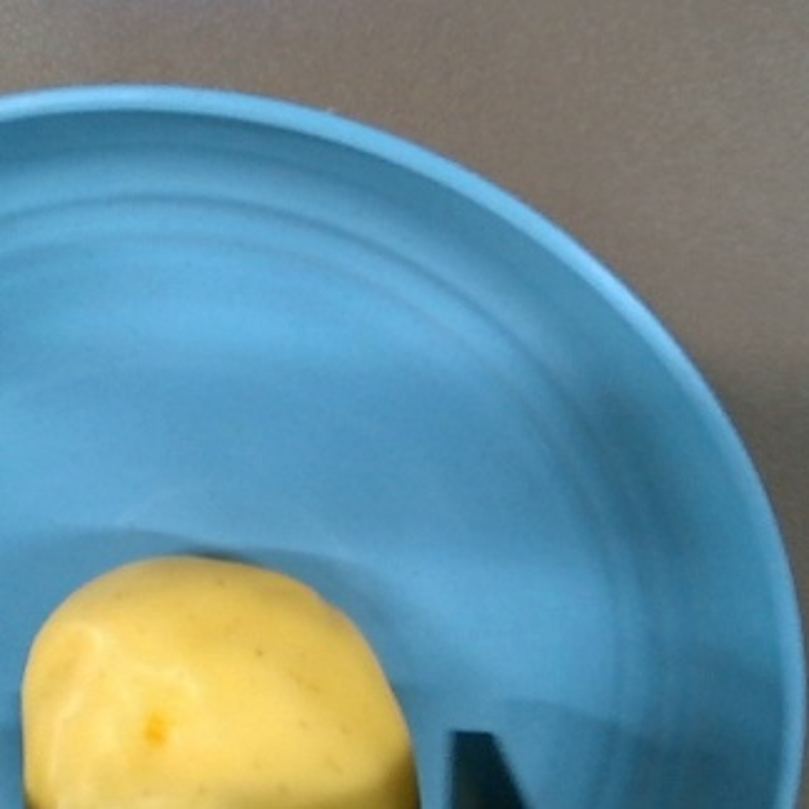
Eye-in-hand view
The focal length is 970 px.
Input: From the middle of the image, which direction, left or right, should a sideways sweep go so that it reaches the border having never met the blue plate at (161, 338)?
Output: right
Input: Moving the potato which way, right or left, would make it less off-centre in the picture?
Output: right
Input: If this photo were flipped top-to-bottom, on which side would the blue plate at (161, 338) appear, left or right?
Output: left
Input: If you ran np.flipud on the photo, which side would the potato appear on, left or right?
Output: left
